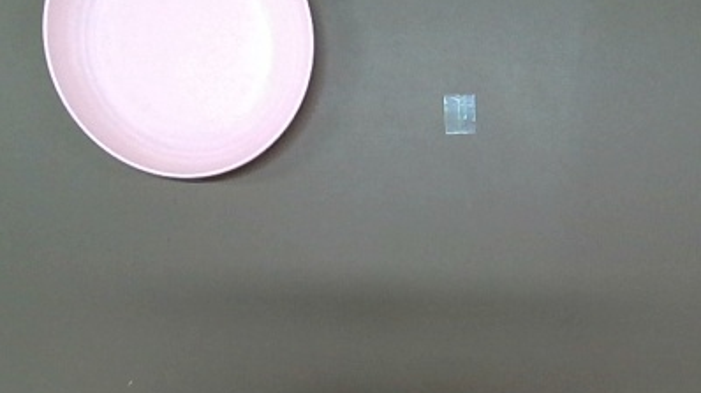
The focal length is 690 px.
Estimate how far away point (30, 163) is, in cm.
53.9
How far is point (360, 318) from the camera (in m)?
0.561
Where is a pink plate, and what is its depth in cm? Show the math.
Location: (177, 25)
Endpoints: (44, 36), (312, 36)
Size in pixels = 312 − 44 = 268 px
Actual size ≈ 19.6 cm
Distance = focal length × actual size / size in pixels = 690 × 19.6 / 268 = 50.5 cm
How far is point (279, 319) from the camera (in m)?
0.562
